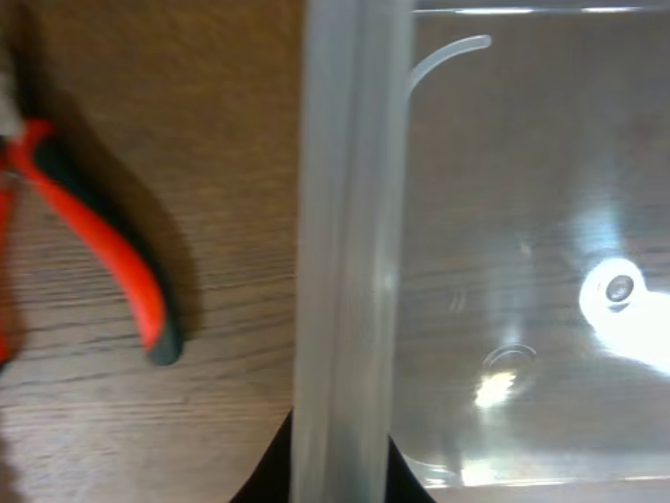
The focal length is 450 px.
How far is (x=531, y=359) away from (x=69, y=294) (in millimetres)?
161

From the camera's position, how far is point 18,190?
14.1 centimetres

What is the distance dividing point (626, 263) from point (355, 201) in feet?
0.31

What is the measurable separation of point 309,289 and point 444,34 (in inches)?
3.49

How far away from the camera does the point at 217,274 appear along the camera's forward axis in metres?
0.15

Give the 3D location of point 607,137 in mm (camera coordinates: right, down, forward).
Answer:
(84, -35, 139)

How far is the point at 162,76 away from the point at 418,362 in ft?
0.41

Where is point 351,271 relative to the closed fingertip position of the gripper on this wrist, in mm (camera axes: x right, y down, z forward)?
(6, -27, 56)

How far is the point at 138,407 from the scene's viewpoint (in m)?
0.17

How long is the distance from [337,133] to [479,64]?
46 mm

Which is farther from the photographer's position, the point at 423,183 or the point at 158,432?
the point at 158,432

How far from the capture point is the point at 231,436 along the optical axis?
169mm

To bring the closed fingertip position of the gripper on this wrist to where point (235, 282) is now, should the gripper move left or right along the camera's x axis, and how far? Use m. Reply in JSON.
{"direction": "left", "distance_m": 0.033}

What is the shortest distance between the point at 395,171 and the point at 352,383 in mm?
76

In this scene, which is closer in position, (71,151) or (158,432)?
(71,151)

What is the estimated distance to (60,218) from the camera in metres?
0.14

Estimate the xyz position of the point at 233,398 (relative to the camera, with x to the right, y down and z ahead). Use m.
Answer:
(-0.037, 0.053, 0.164)

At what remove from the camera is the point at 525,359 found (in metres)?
0.16

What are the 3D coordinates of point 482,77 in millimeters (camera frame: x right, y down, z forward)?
(44, -51, 134)

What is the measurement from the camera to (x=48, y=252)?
147mm

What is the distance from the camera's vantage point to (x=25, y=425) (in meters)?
0.17

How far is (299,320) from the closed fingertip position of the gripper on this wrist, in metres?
0.06

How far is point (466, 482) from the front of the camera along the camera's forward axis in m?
0.17

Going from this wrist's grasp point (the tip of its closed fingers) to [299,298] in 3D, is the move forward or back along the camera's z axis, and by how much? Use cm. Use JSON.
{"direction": "forward", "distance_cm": 5.8}
